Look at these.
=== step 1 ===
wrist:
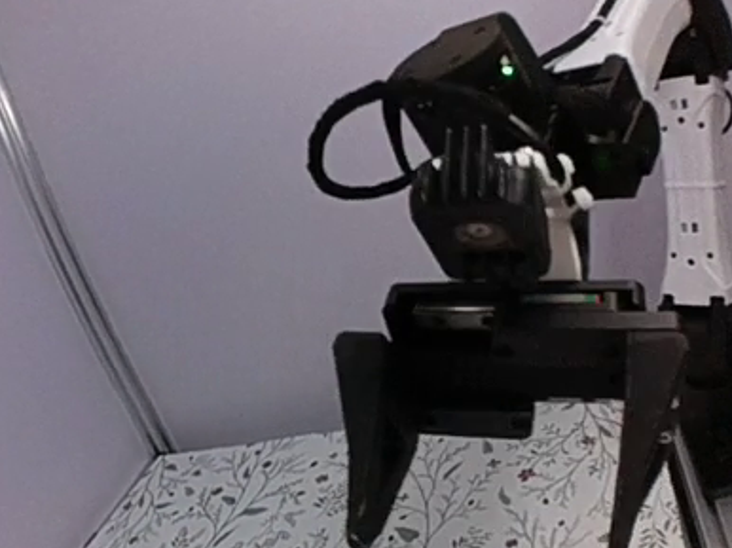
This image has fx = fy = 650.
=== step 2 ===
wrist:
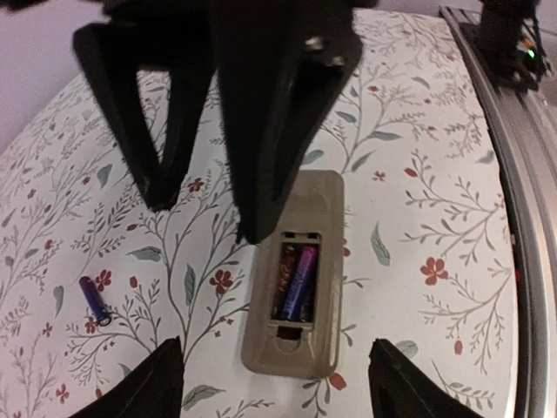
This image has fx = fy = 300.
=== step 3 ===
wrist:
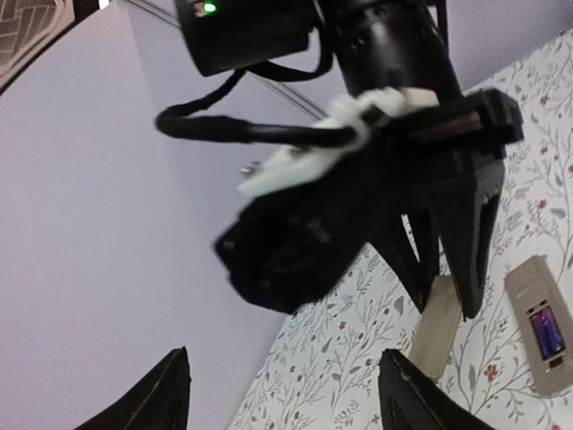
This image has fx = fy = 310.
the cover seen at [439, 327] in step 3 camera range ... 12.4 centimetres
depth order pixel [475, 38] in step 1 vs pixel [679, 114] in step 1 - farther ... pixel [679, 114] in step 1
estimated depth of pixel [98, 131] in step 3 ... 62.2 centimetres
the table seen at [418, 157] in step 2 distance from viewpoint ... 21.5 centimetres
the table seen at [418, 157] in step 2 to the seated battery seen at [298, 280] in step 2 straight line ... 14.2 centimetres
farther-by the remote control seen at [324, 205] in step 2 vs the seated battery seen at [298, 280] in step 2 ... 2.4 centimetres
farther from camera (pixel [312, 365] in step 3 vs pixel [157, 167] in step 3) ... pixel [157, 167] in step 3
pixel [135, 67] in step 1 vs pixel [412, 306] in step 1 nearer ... pixel [412, 306] in step 1
